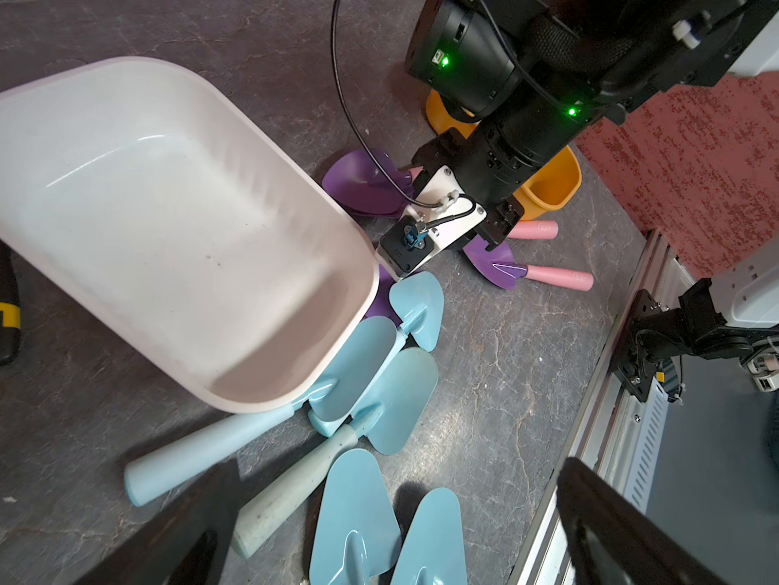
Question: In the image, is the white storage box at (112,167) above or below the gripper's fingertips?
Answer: above

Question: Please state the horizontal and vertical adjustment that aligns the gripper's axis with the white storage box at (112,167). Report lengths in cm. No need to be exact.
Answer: 23 cm left, then 5 cm up

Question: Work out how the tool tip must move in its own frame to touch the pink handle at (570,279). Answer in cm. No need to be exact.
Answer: 24 cm right, then 11 cm down, then 35 cm forward

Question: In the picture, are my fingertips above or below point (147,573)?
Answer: above

